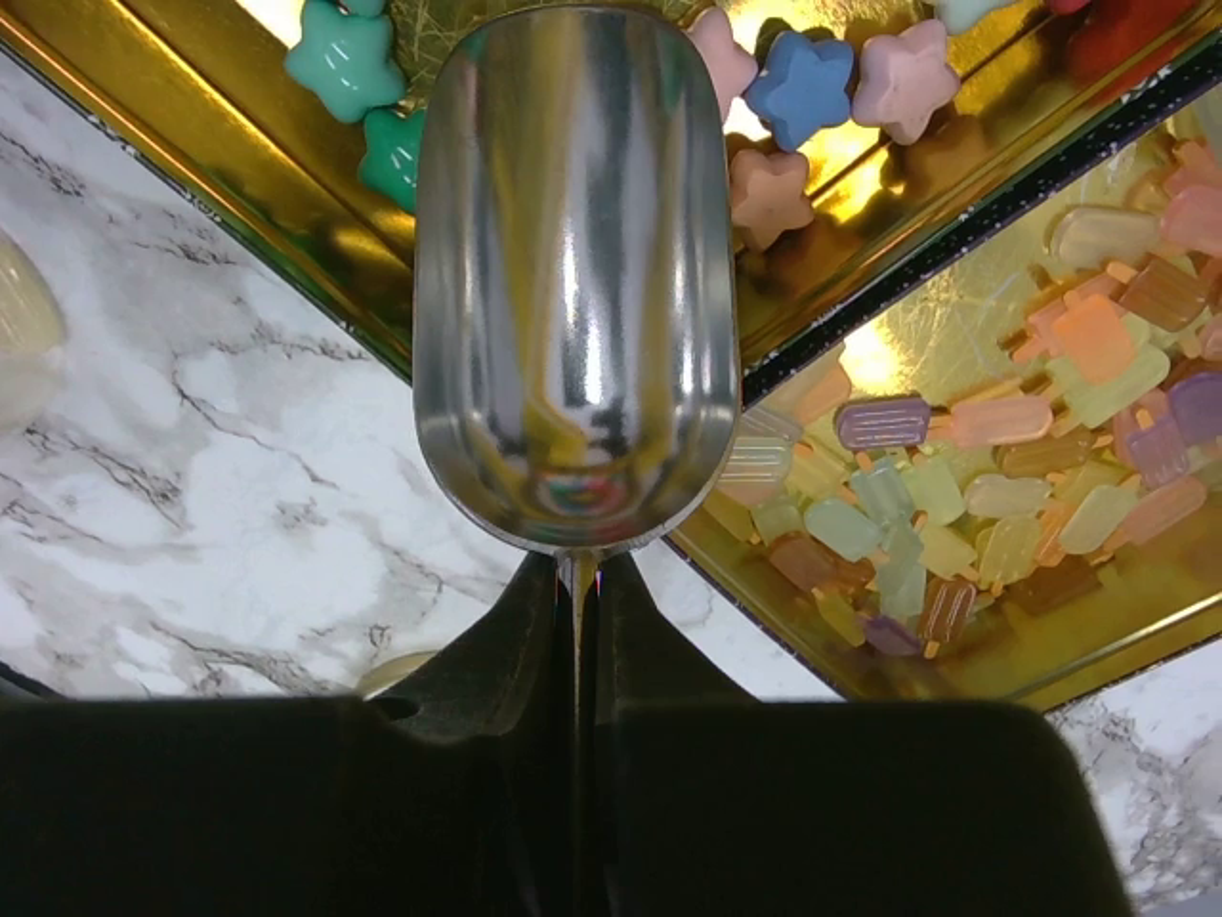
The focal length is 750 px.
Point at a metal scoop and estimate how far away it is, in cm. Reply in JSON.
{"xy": [575, 348], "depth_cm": 12.7}
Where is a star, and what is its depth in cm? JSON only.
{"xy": [340, 56], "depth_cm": 15.1}
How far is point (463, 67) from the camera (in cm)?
12.3
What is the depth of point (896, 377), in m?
0.219
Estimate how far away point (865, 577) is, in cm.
26.0
